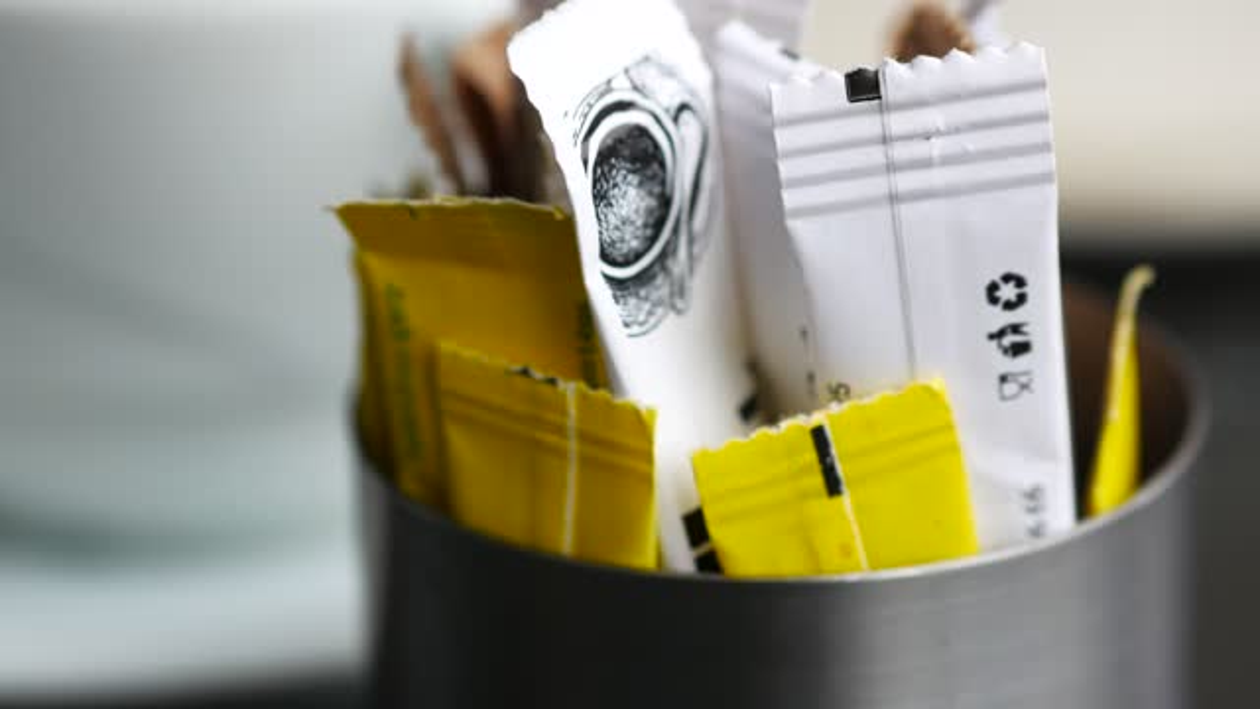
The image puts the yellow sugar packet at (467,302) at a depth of 25.3cm.
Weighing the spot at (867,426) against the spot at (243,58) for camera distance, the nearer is the spot at (867,426).
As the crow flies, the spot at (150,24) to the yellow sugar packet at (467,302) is 7.2cm.
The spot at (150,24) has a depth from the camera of 30.6cm.
